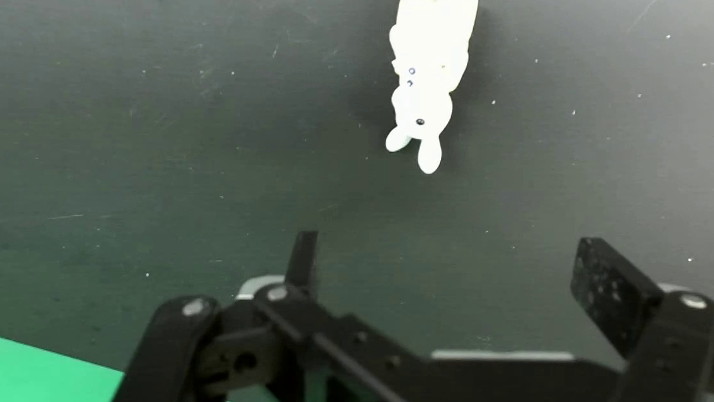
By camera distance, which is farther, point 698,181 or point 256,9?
point 698,181

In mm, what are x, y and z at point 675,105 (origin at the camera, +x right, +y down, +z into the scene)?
(177, -53, 261)

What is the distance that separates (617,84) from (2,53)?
36.1 cm

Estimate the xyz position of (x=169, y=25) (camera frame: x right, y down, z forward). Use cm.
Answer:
(-10.7, -10.0, 27.0)

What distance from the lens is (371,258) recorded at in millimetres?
340

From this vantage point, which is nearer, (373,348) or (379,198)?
(373,348)

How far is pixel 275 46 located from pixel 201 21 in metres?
0.043

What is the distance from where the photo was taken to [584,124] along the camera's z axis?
27.2 cm

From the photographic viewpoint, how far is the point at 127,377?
8.7 centimetres

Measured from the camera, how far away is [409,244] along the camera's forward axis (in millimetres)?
330

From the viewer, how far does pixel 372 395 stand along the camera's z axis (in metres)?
0.080

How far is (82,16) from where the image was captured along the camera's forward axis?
272mm

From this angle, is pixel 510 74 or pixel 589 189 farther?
pixel 589 189

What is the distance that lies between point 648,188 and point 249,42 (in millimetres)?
254

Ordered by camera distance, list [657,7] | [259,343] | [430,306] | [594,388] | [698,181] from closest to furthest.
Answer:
[594,388]
[259,343]
[657,7]
[698,181]
[430,306]

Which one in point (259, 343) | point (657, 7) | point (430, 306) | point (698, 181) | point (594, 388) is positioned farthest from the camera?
point (430, 306)

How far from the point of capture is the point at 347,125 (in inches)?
11.39

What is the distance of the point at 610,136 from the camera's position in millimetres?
274

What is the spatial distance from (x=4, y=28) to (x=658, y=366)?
0.353 metres

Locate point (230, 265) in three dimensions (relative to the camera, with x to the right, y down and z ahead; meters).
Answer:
(-0.096, 0.048, 0.358)

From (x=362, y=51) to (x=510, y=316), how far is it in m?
0.222

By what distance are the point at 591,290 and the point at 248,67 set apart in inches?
8.50

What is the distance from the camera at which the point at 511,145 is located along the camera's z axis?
284mm
